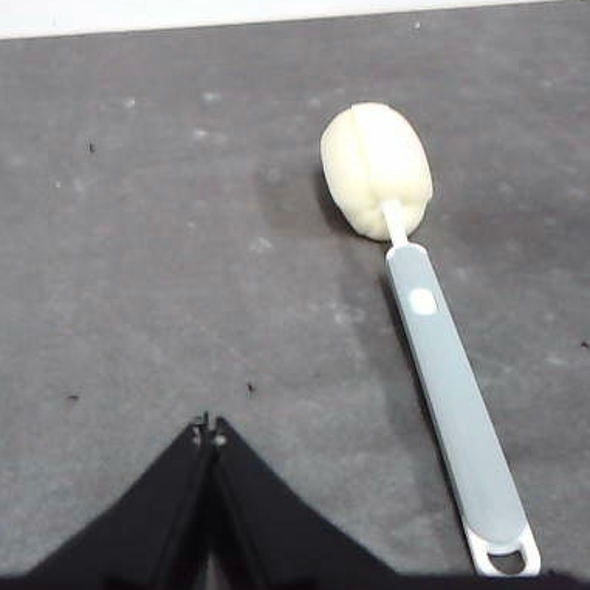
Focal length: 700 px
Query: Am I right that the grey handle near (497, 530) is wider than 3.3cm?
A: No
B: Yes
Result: A
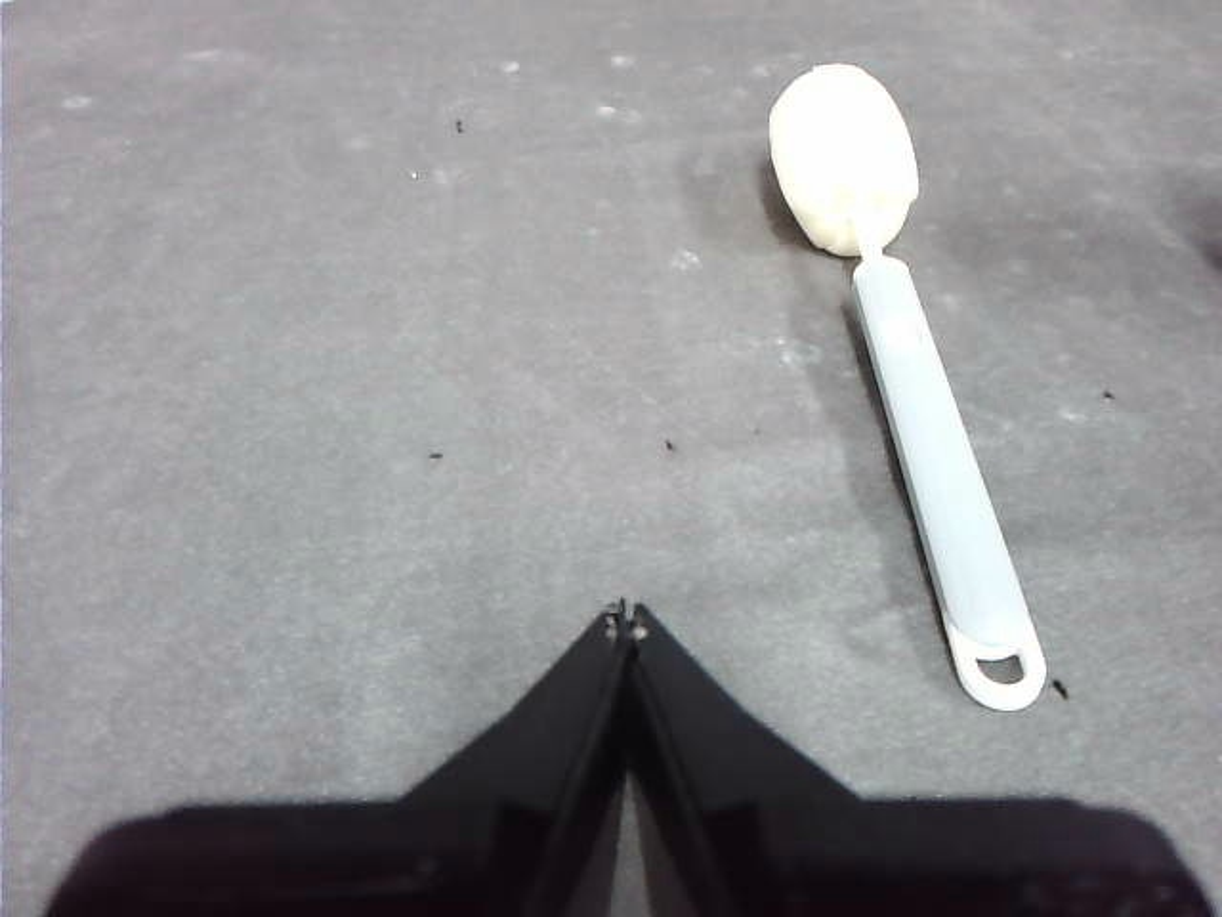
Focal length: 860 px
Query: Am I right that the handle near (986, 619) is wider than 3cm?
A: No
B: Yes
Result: A
